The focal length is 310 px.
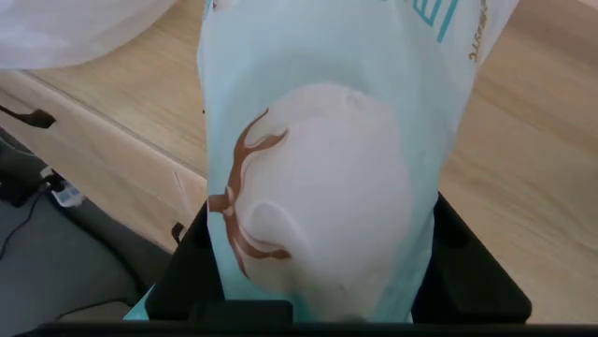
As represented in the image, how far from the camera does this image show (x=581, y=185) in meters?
0.296

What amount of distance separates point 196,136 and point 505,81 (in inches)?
13.28

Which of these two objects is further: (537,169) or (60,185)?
(60,185)

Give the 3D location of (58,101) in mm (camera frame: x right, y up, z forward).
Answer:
(-186, 51, 239)

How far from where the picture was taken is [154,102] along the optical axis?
0.248 meters

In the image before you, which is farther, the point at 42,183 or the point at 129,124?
the point at 42,183

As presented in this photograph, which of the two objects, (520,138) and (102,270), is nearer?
(520,138)

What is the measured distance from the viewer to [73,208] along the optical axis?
3.566 feet

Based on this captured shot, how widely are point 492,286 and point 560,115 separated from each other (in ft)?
1.218

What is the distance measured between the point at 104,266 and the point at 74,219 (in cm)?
20.4

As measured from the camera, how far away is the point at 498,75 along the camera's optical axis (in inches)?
13.65

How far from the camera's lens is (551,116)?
1.093 feet

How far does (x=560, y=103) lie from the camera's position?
1.137 feet

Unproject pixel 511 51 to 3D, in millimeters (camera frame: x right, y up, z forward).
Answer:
(261, 142, 372)

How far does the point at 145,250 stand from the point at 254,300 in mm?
1160

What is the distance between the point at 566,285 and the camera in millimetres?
245

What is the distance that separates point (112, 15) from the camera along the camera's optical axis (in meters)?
0.237
